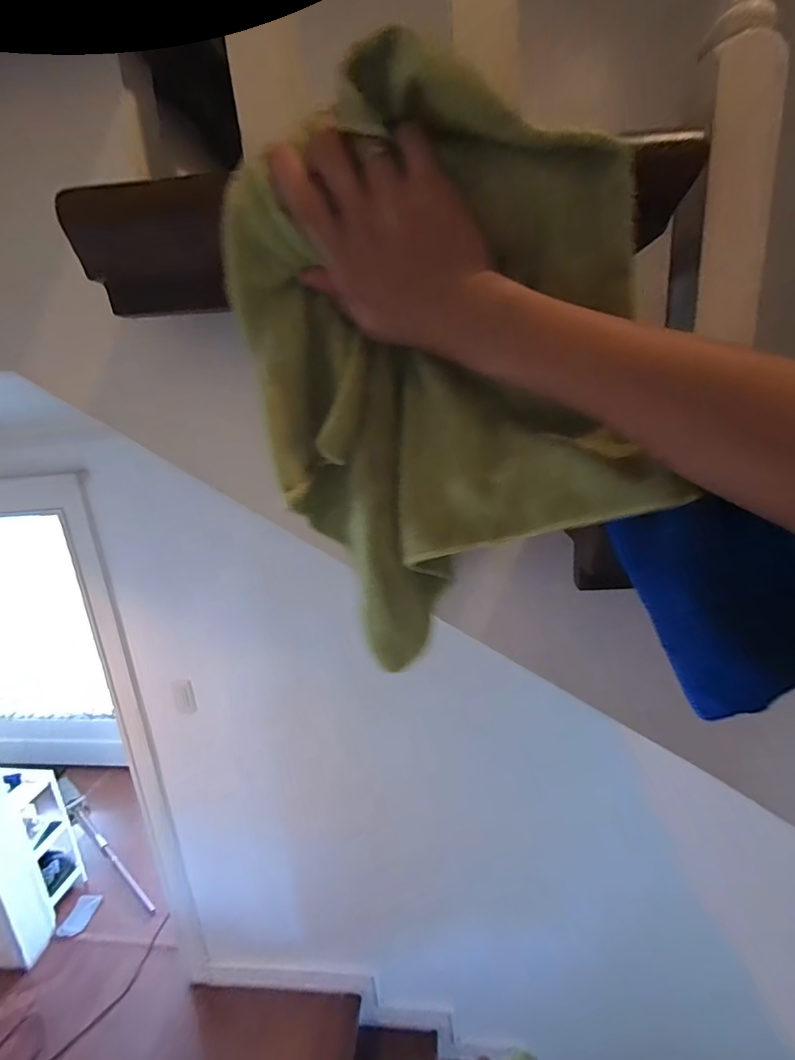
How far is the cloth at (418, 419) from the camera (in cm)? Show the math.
Opposite edges: (397, 26), (393, 672)
Actual size ≈ 40.4 cm
Size in pixels = √((397 - 393)² + (672 - 26)²) = 646 px
Focal length ≈ 440 px
Distance from the camera = focal length · actual size / size in pixels = 440 · 40.4 / 646 = 27.5 cm
